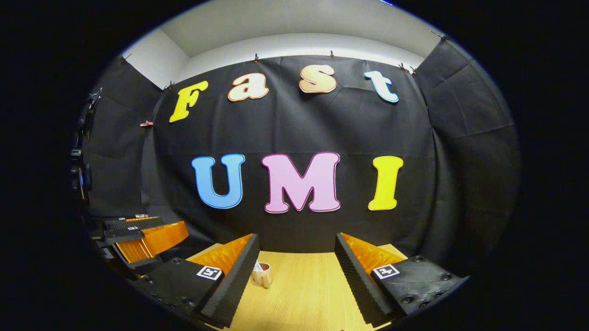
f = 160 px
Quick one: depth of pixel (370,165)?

67.3 cm from the camera.

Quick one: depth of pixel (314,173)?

68.1 cm from the camera.

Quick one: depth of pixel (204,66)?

79.3 cm from the camera.

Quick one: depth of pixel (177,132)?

69.8 cm from the camera.

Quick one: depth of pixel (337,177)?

68.0 cm from the camera.

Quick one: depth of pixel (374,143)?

68.1 cm from the camera.

